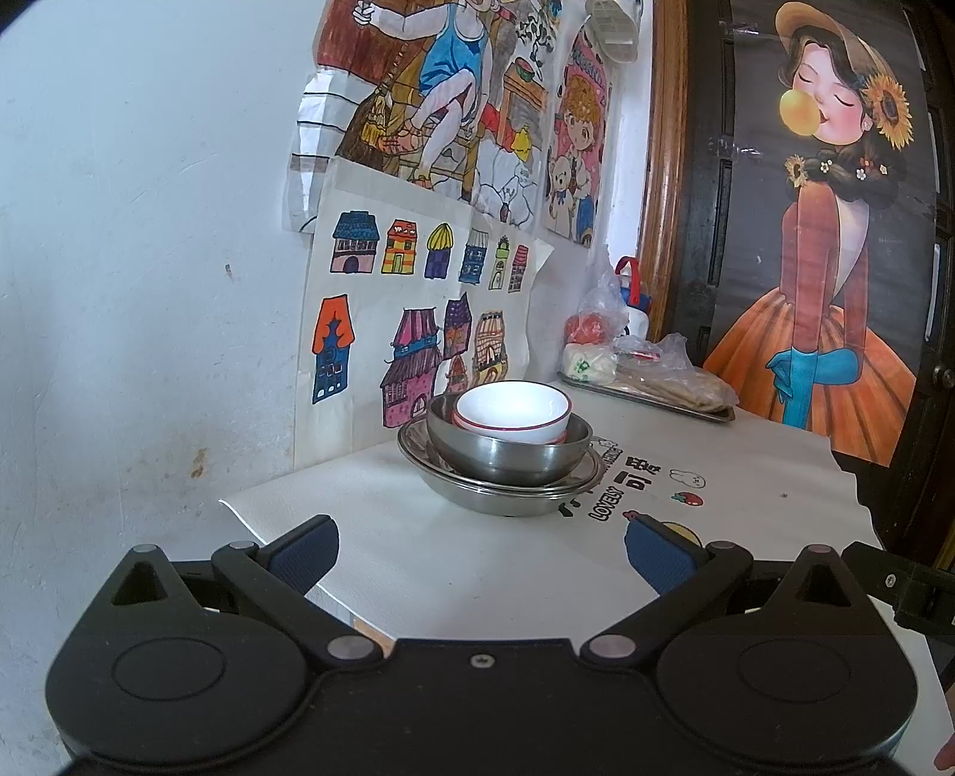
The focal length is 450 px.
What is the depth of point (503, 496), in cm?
29.7
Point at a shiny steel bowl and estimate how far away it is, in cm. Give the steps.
Location: (485, 459)
Edges: (428, 432), (583, 456)
Size in pixels = sqrt((583 - 428)^2 + (456 - 432)^2) = 157 px
Actual size: about 11.1 cm
Depth = focal length * actual size / size in pixels = 450 * 11.1 / 157 = 31.8 cm
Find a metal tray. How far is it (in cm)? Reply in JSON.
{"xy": [618, 389], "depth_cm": 68.9}
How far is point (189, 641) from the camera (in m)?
0.053
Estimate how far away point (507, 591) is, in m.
0.239
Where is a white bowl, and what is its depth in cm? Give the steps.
Location: (512, 410)
Edges: (456, 402), (568, 418)
Size in pixels = sqrt((568 - 456)^2 + (418 - 402)^2) = 113 px
Actual size: about 8.7 cm
Depth = focal length * actual size / size in pixels = 450 * 8.7 / 113 = 34.6 cm
